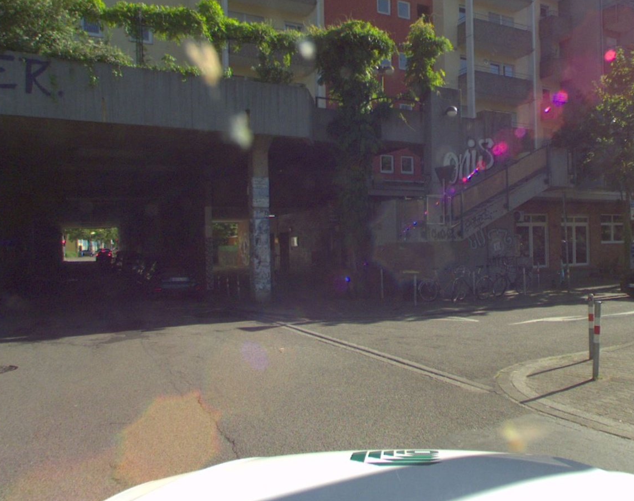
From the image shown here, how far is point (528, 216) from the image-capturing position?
82.4ft

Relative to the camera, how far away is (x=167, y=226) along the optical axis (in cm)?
3413

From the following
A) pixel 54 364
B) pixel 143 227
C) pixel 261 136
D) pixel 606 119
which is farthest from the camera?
pixel 143 227

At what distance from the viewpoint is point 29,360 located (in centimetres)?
961

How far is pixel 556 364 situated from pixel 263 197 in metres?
11.5

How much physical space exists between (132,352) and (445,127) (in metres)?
12.0

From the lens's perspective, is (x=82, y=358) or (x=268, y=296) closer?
(x=82, y=358)

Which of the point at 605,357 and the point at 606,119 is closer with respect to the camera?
the point at 605,357

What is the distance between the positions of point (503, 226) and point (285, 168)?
992 cm

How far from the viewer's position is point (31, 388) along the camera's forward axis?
745 centimetres

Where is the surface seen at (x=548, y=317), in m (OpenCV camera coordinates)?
(5.36, 1.50, 11.80)

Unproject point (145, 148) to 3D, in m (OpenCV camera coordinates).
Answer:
(-5.30, -3.20, 18.06)

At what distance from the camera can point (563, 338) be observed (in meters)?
8.95

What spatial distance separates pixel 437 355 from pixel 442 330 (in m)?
2.47

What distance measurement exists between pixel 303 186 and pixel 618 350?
18.9 metres

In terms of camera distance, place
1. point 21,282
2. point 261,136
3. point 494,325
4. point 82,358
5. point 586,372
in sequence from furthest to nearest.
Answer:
point 21,282
point 261,136
point 494,325
point 82,358
point 586,372

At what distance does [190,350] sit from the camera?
9652 millimetres

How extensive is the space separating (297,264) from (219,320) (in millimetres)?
14926

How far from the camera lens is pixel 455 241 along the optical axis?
1749cm

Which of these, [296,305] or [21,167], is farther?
[21,167]

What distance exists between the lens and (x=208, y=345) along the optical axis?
10230mm

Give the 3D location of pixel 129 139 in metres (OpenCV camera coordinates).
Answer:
(-5.26, -3.18, 16.50)

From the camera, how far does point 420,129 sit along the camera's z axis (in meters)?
17.3
